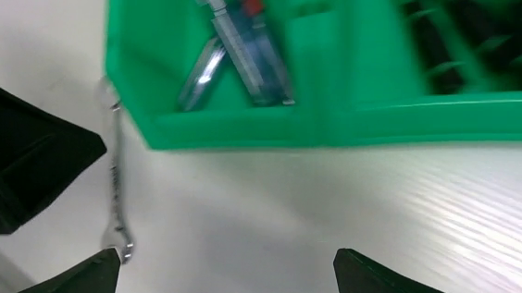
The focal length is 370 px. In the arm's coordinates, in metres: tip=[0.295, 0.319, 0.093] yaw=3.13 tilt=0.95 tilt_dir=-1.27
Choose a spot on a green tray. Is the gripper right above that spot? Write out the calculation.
Green tray: pixel (360, 84)
Where the gripper would land: (289, 240)
Gap right in the image: about 0.048 m
Gap up in the image: about 0.098 m
Image right, in the arm's axes = (cos(yaw), sin(yaw)) = (cos(3.13), sin(3.13)) = (-1.000, 0.012)
Image up, in the arm's axes = (-sin(yaw), cos(yaw)) = (-0.012, -1.000)
Move = gap right * image right + gap up * image up = 0.048 * (-1.000, 0.012) + 0.098 * (-0.012, -1.000) = (-0.049, -0.097) m
Target = tip + move = (0.295, 0.319) + (-0.049, -0.097) = (0.246, 0.222) m
Length of the move = sqrt((-0.049)^2 + (-0.097)^2) = 0.109 m
Lined up (within 0.02 m)? 0.109 >= 0.02, so no
